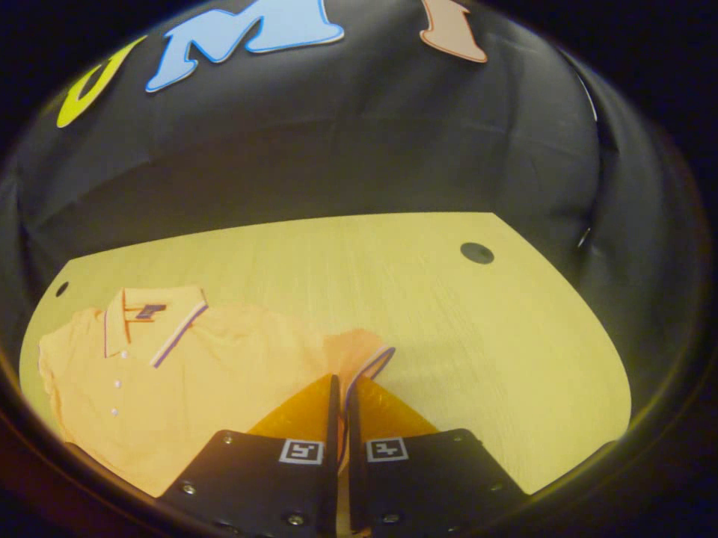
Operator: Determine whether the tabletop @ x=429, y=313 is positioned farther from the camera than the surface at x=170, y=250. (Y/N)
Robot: N.
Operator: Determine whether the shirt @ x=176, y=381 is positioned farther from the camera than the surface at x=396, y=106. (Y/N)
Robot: N.
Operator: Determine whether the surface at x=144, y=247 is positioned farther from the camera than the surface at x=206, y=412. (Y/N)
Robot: Y.
